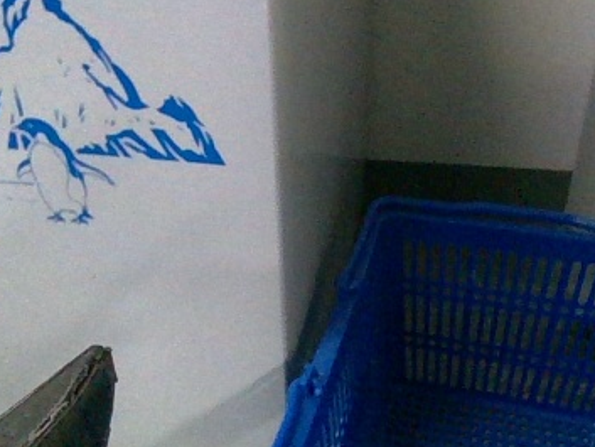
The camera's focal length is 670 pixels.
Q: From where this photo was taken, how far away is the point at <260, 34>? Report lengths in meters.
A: 0.404 meters.
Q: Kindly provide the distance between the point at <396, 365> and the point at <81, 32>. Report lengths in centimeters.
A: 50.7 centimeters.
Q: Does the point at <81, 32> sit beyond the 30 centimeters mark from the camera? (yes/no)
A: Yes.
